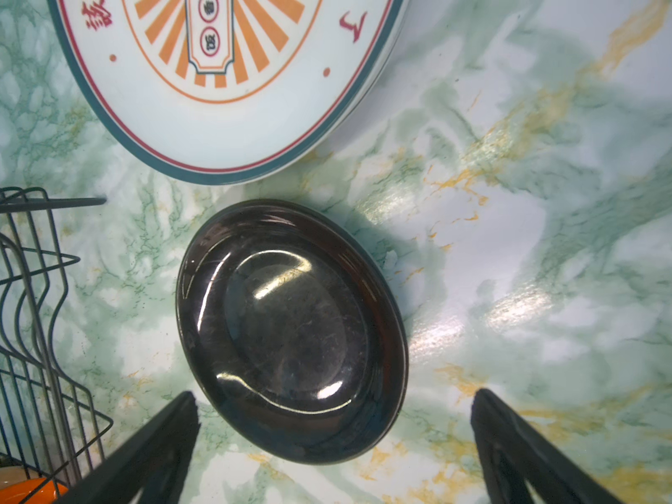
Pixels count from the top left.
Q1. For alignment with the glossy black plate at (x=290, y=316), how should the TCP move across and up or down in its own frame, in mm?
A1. Move the gripper 25 mm to the left and 30 mm down.

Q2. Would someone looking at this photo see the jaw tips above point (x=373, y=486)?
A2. Yes.

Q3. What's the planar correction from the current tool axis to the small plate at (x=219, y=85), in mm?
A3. The in-plane displacement from the gripper axis to the small plate at (x=219, y=85) amounts to 52 mm to the left and 91 mm up.

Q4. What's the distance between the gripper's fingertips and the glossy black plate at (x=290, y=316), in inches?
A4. The gap is 3.5 in.

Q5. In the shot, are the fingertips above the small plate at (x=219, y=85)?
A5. No.

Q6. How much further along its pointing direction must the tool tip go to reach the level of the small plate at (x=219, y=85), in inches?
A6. About 3.6 in along the axis.

